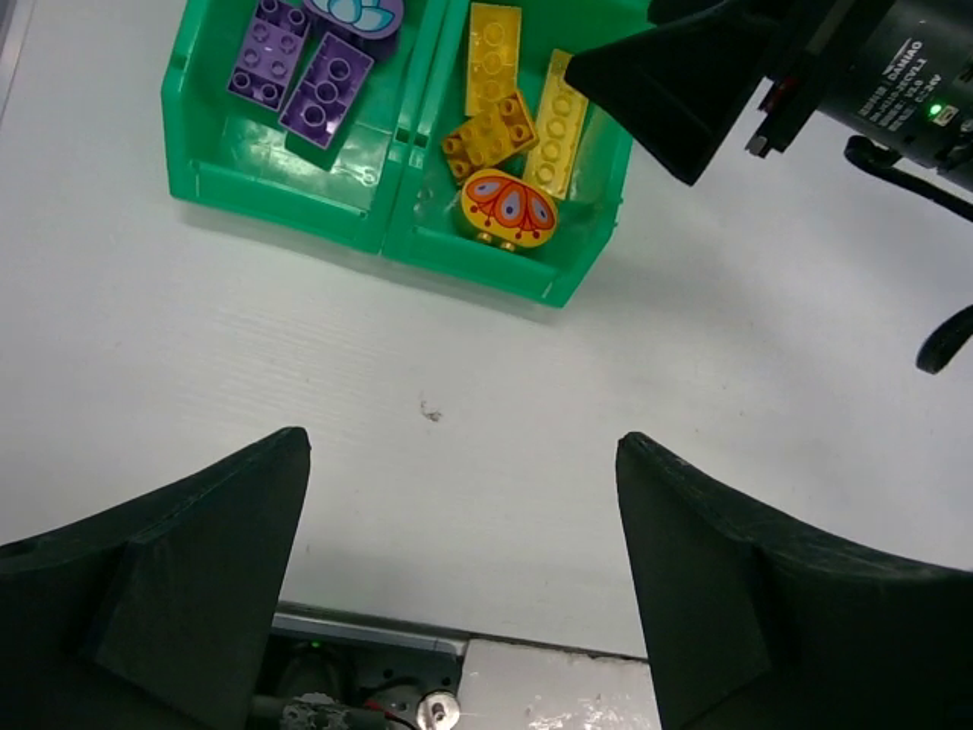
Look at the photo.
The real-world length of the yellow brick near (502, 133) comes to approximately 2.3 in.
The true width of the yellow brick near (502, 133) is 1.2 in.
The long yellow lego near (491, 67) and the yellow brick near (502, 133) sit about 1.6 in from each other.
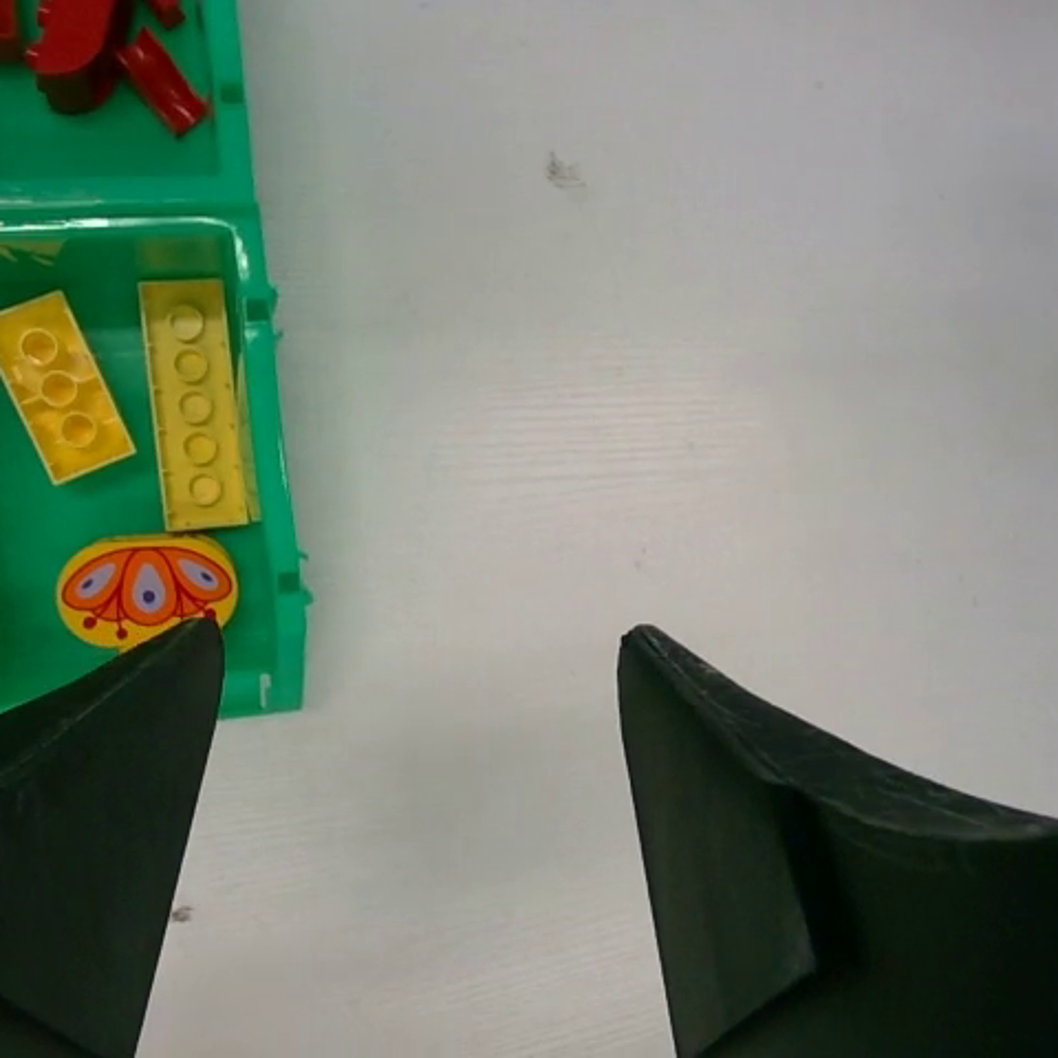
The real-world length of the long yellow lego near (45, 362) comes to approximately 2.5 in.
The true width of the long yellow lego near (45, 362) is 1.2 in.
